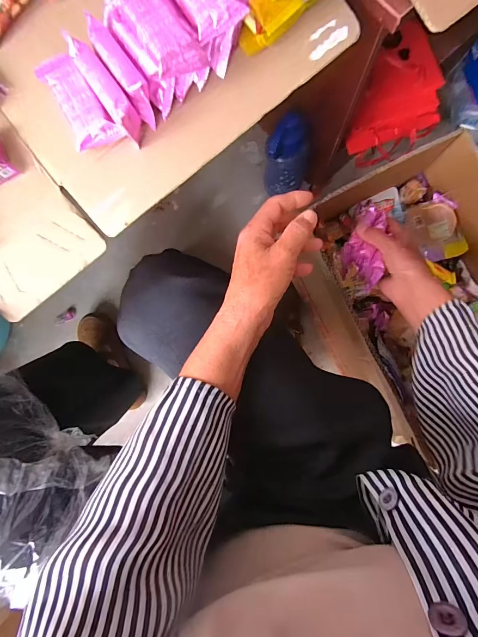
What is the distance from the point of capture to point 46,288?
1.141 feet

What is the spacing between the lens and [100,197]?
0.322m

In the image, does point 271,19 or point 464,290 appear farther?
point 464,290

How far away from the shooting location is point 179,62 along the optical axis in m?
0.264

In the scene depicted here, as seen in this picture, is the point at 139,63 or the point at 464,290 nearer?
the point at 139,63

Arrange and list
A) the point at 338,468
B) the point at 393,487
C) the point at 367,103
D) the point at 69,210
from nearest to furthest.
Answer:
the point at 393,487, the point at 338,468, the point at 69,210, the point at 367,103

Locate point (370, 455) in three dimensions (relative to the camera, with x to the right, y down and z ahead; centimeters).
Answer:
(12.4, 12.9, 30.3)

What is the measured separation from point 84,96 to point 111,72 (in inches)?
1.51

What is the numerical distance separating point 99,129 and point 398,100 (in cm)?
64.7

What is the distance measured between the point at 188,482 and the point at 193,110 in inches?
13.26

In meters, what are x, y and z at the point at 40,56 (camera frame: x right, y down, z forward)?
(-0.202, -0.267, 0.328)

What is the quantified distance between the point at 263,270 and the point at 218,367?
3.38 inches

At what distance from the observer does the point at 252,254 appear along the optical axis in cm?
27.3

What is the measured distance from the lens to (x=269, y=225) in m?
0.296

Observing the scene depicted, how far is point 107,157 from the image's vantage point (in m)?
0.318

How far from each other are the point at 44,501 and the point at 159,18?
448 mm

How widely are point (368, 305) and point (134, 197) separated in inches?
17.18

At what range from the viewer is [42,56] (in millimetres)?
328

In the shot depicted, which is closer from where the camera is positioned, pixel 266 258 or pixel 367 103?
pixel 266 258

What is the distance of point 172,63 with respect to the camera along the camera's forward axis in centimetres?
26.2

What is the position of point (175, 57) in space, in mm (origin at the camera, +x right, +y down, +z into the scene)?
(-51, -211, 261)

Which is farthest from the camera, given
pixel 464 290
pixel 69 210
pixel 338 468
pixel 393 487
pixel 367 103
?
pixel 367 103

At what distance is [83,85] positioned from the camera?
29.9 cm
